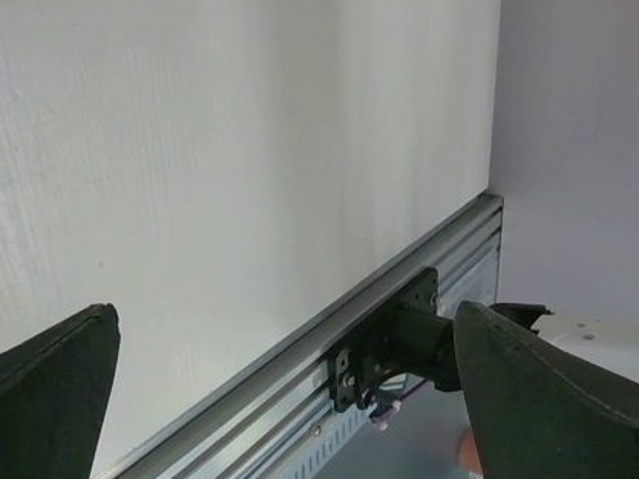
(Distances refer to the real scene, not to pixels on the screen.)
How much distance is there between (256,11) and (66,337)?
30.4 centimetres

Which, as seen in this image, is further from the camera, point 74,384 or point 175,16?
point 175,16

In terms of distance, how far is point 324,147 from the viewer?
465mm

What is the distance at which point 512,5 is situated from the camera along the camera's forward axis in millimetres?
722

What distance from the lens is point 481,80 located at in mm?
696

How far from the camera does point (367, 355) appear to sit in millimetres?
562

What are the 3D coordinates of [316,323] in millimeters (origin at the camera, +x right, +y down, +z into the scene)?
(-3, 72, 510)

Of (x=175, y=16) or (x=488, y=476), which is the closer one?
(x=488, y=476)

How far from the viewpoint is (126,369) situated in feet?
1.134

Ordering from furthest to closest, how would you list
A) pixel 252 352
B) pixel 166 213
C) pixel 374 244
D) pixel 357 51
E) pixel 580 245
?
pixel 580 245 > pixel 374 244 > pixel 357 51 > pixel 252 352 > pixel 166 213

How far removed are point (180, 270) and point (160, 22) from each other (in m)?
0.144

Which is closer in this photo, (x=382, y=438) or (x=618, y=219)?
(x=382, y=438)

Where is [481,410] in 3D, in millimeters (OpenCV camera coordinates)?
(34, 36, 128)

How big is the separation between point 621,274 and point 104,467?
0.683m

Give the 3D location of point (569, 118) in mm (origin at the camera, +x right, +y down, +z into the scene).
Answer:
(302, -147, 744)

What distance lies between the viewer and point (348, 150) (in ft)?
1.620

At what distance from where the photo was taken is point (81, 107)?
0.939 ft

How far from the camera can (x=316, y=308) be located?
0.505 metres

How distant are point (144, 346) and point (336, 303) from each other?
21.4 centimetres

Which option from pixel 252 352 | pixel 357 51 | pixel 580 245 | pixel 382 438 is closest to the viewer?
pixel 252 352

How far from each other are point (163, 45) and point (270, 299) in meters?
0.205

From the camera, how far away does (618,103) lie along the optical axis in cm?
70.7

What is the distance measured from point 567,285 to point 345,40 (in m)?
0.539
